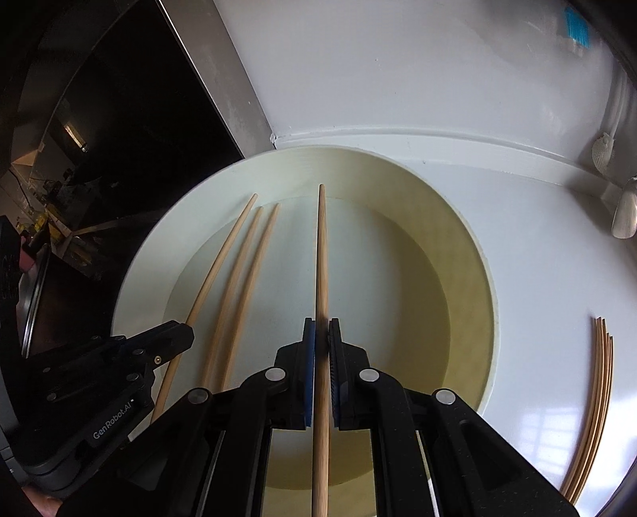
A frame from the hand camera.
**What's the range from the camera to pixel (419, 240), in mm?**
I'd estimate 181 mm.

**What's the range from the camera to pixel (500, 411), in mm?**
I'd estimate 130 mm.

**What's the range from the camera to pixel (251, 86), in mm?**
I'd estimate 220 mm.

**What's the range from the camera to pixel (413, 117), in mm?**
I'd estimate 228 mm.

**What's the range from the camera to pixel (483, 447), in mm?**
I'd estimate 43 mm.

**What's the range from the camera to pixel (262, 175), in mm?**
I'd estimate 218 mm.

